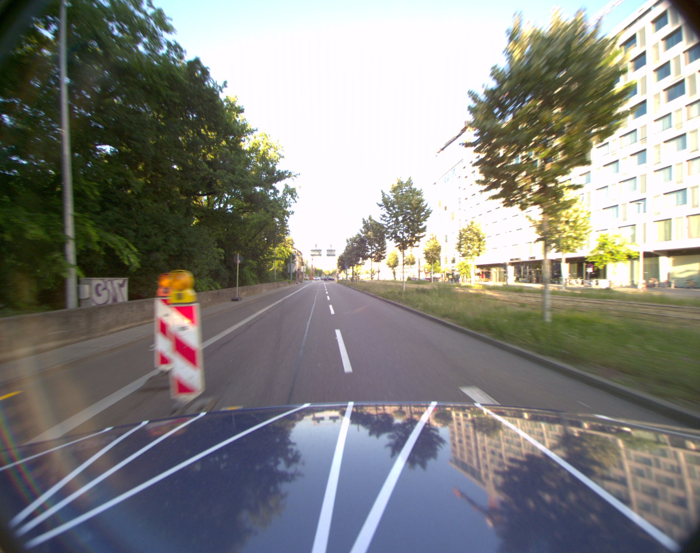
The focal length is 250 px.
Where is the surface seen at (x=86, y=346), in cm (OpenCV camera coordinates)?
(-631, 161, 586)

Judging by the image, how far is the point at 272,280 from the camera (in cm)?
2859

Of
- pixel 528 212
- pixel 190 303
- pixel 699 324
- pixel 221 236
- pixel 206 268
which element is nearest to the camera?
pixel 528 212

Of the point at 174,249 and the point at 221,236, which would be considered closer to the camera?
the point at 174,249

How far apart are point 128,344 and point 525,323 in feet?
32.4

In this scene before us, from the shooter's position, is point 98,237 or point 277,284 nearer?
point 98,237

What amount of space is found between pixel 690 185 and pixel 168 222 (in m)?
44.4

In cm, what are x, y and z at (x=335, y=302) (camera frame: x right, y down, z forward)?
(-94, 141, 1469)

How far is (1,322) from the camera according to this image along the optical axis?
544 centimetres

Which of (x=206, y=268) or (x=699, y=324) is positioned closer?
(x=699, y=324)

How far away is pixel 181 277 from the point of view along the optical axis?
11.4m

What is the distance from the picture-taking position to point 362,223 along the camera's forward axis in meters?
25.3

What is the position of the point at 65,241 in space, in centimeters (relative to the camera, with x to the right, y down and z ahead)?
(-703, -93, 605)

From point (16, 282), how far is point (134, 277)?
302 cm

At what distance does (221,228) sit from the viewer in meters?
17.8

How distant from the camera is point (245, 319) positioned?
976 cm

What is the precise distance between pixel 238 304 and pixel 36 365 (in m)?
9.82

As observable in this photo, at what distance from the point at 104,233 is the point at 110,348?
175 inches

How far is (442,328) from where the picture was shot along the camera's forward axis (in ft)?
22.8

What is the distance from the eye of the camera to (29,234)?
552 centimetres

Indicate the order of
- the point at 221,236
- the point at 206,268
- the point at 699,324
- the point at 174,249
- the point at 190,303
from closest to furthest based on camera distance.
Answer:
the point at 699,324
the point at 174,249
the point at 190,303
the point at 206,268
the point at 221,236

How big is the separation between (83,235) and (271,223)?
696 inches

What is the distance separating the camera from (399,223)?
15.6 metres
